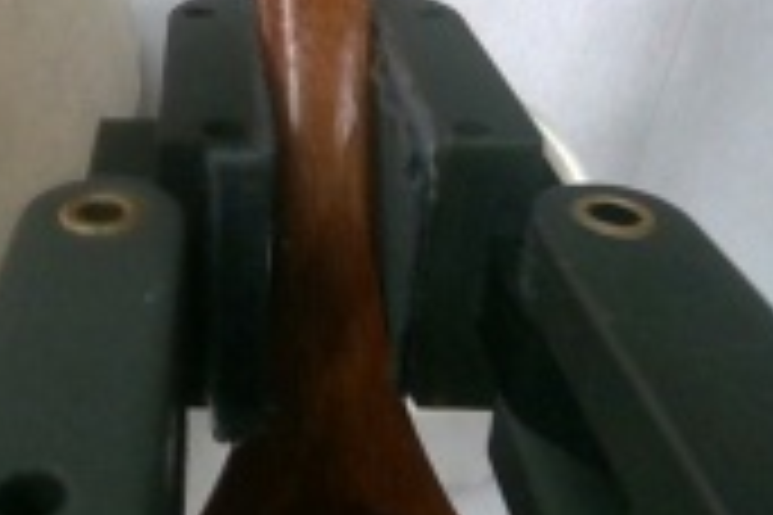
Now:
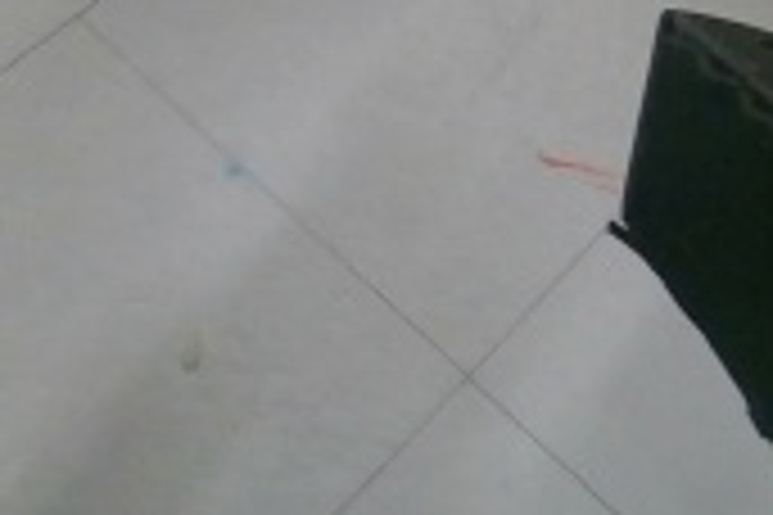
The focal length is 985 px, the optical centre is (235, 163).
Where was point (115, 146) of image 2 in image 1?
out of view
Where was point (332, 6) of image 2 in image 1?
out of view
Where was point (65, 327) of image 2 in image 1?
out of view
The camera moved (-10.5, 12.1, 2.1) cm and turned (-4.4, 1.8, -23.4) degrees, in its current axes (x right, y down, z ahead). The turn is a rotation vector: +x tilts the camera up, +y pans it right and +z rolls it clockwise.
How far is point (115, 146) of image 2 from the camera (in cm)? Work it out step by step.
Match in image 1: out of view, so can't triangulate
Depth ≈ 16.7 cm
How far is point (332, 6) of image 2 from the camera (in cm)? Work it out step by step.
Match in image 1: out of view, so can't triangulate
Depth ≈ 18.1 cm
